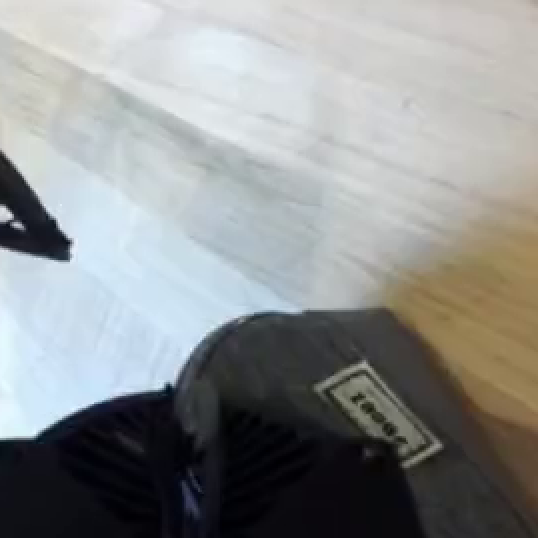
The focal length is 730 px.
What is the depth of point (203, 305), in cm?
33.6
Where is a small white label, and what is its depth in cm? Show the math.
Location: (355, 389)
Edge pixels: (339, 374), (424, 459)
Size in pixels = √((424 − 339)² + (459 − 374)²) = 120 px
Physical size ≈ 3.6 cm
Distance = focal length × physical size ÷ size in pixels = 730 × 3.6 ÷ 120 = 21.9 cm
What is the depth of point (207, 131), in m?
0.349
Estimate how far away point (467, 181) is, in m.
0.257
